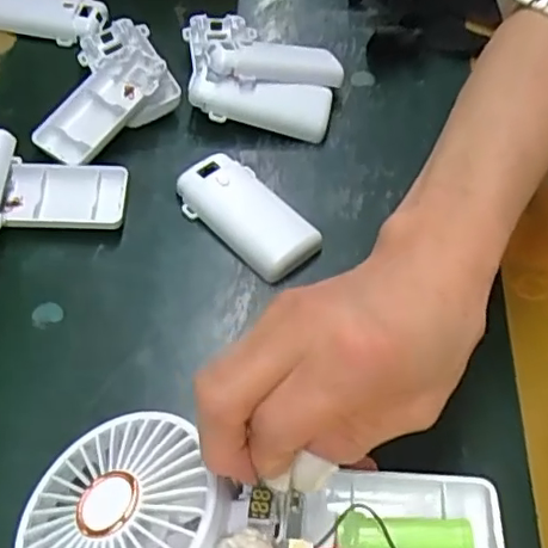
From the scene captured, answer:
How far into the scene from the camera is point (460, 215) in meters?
0.269

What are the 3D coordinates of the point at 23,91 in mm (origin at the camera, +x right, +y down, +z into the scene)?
(-178, -129, 461)

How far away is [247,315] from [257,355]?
142 mm

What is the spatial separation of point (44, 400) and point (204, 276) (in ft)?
0.372

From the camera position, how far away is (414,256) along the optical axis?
0.860 feet

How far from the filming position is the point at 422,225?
0.898 ft

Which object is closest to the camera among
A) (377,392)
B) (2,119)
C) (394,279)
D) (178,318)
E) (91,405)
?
(377,392)

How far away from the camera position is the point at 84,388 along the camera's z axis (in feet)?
1.090

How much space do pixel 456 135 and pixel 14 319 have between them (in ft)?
0.798

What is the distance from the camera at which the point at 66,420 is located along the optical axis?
320 millimetres

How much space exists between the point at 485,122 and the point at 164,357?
0.632 ft

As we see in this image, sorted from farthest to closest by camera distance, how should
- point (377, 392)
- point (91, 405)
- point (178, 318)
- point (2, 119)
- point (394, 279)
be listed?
1. point (2, 119)
2. point (178, 318)
3. point (91, 405)
4. point (394, 279)
5. point (377, 392)

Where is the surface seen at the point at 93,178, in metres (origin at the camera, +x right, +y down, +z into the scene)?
(-0.111, -0.059, 0.402)

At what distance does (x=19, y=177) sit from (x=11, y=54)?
0.136 metres

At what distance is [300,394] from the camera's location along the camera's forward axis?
220mm

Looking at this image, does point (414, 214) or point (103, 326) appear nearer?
point (414, 214)

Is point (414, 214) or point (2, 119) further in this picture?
point (2, 119)

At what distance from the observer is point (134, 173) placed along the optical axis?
41.5 centimetres

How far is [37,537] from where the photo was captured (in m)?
0.257

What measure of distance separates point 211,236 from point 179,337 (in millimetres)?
74

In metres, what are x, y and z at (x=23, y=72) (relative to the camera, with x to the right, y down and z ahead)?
(-0.185, -0.148, 0.478)

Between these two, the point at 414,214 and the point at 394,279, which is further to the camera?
the point at 414,214

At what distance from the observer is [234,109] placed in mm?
436
